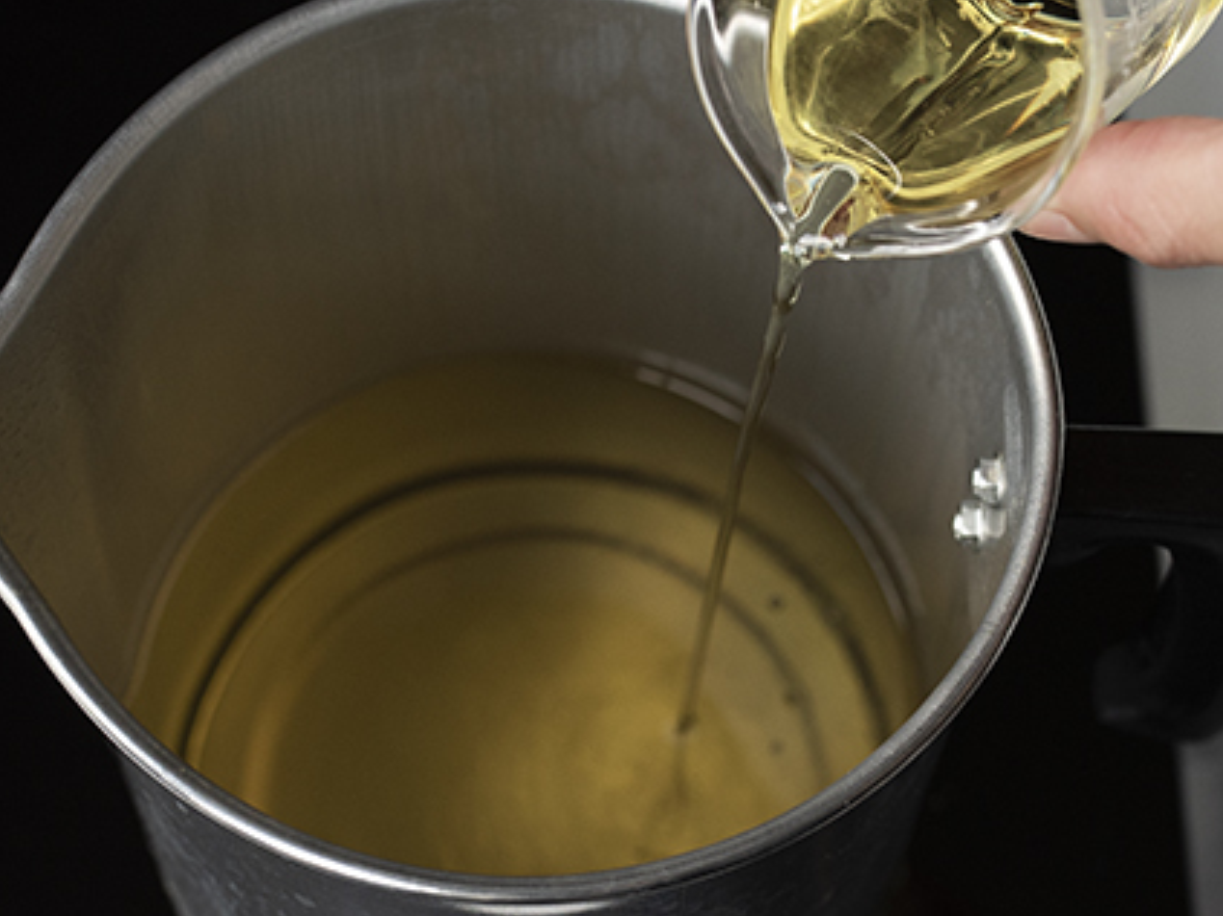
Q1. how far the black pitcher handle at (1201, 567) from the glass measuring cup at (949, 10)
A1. The black pitcher handle at (1201, 567) and the glass measuring cup at (949, 10) are 8.1cm apart.

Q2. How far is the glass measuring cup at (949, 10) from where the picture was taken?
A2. From the viewpoint of this photo, the glass measuring cup at (949, 10) is 37.5cm away.

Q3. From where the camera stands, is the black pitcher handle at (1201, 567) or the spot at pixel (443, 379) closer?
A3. In this photo, of the black pitcher handle at (1201, 567) and the spot at pixel (443, 379), the one closer to the camera is the black pitcher handle at (1201, 567).

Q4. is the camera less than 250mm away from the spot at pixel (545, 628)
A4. No.

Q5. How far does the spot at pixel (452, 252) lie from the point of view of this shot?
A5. The camera is separated from the spot at pixel (452, 252) by 40.8cm.

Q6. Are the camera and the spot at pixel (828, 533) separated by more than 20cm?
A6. Yes.

